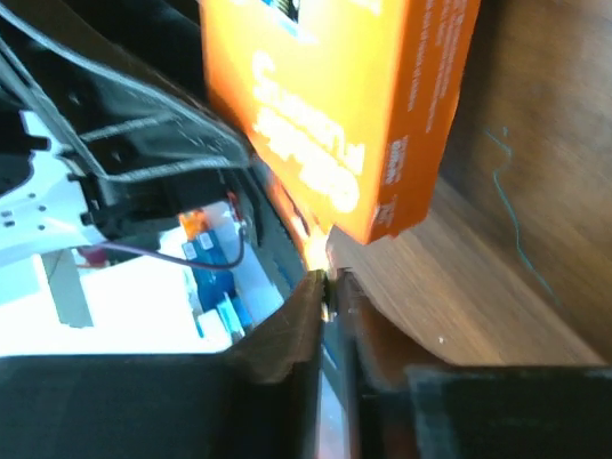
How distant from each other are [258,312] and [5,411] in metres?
0.679

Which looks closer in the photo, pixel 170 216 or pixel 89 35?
pixel 89 35

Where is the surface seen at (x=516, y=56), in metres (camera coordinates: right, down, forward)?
(0.054, -0.044, 0.111)

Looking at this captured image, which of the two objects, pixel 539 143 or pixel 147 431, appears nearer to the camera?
pixel 147 431

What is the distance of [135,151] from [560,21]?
0.173 m

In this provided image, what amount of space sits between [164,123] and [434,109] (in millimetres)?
118

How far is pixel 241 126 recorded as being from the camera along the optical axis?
0.579 feet

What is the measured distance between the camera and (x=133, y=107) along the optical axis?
187 mm

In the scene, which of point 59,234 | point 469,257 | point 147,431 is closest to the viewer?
point 147,431

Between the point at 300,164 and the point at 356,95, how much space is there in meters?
0.040

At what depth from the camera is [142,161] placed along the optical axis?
0.673 feet

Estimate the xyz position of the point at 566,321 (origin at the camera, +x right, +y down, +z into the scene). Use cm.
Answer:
(7.6, 2.7, 12.6)

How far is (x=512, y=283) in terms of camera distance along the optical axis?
0.471 feet

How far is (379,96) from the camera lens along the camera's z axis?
0.345ft

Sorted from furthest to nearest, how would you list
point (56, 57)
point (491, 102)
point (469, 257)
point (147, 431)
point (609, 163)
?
point (56, 57), point (469, 257), point (491, 102), point (609, 163), point (147, 431)

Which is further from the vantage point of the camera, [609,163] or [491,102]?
[491,102]

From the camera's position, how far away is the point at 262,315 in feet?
2.207

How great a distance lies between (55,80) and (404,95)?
150mm

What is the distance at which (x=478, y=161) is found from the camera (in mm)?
138

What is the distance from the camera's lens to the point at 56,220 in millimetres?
430

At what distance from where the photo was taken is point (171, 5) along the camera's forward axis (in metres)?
0.190

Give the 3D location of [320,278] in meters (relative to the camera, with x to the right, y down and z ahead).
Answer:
(0.004, 0.014, 0.133)

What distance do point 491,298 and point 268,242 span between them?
31.8 cm
